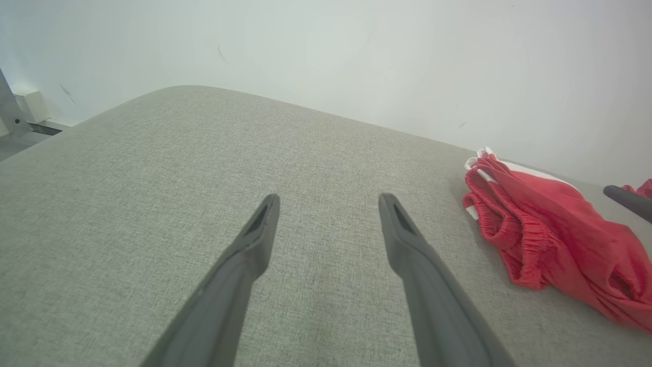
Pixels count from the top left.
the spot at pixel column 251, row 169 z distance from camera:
25.1 centimetres.
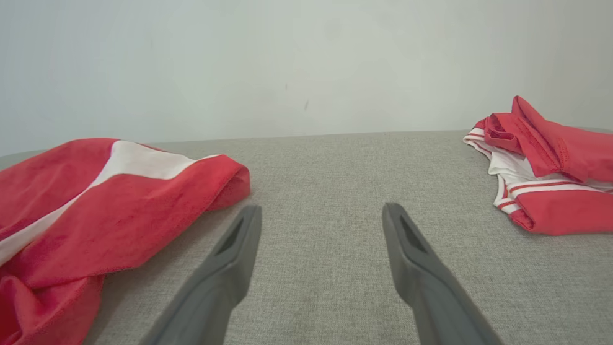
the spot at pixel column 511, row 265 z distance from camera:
18.7 centimetres.
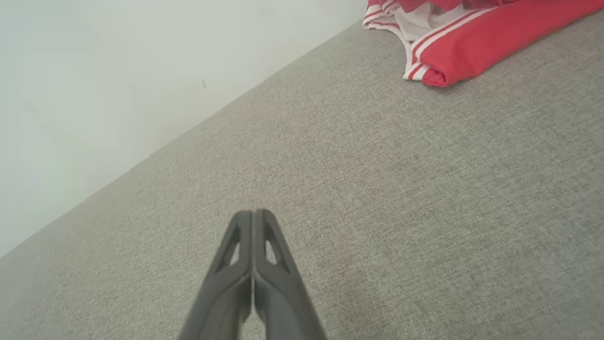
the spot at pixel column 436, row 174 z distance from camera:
19.3 centimetres.
